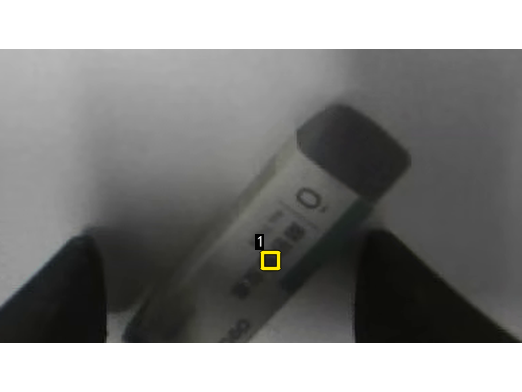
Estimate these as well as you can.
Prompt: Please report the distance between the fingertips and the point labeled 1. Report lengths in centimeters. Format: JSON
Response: {"value_cm": 1.3}

